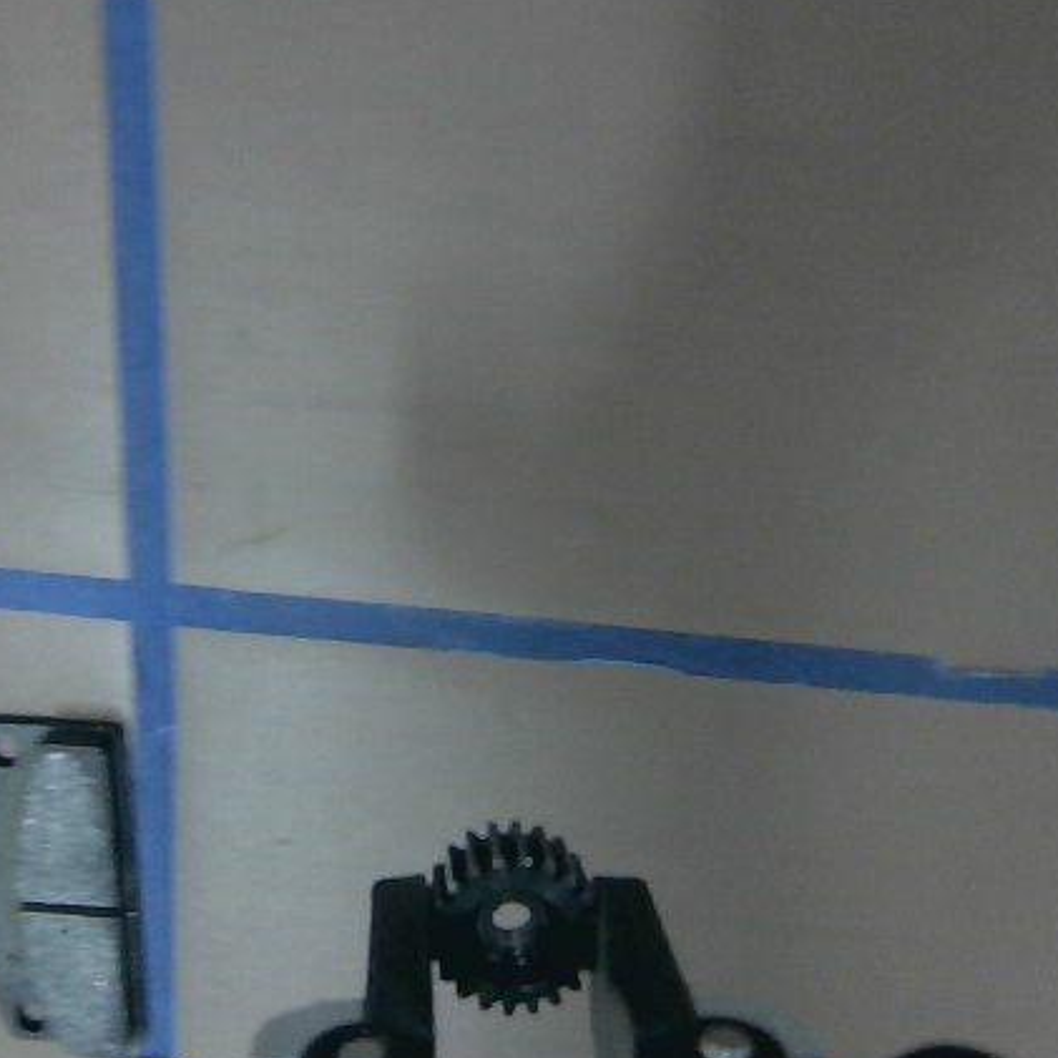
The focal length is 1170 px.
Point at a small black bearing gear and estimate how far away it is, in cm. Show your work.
Pixel: (516, 928)
Edges: (513, 823), (513, 1011)
Size in pixels = 1011 − 823 = 188 px
Physical size ≈ 2.4 cm
Depth = focal length × physical size / size in pixels = 1170 × 2.4 / 188 = 14.9 cm
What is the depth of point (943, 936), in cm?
28.2
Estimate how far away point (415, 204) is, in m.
0.24
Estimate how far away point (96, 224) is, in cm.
24.2
